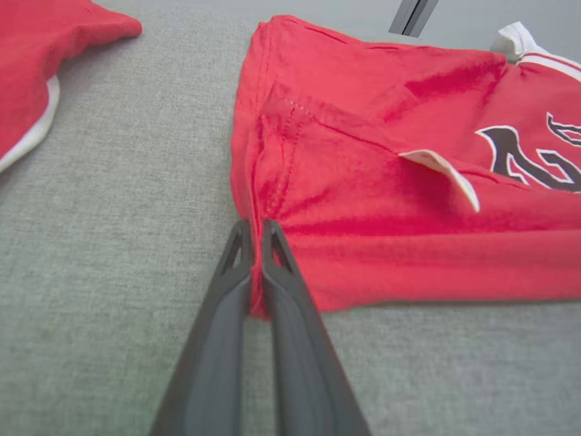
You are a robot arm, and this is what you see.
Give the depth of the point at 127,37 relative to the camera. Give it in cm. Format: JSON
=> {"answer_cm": 19.4}
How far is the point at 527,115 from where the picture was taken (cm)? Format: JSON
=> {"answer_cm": 21.0}
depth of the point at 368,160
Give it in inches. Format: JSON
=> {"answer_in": 5.6}
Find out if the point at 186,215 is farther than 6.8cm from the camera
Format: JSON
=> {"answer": true}
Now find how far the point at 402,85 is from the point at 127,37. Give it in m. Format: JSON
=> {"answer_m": 0.193}
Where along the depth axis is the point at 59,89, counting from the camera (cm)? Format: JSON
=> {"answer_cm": 15.0}
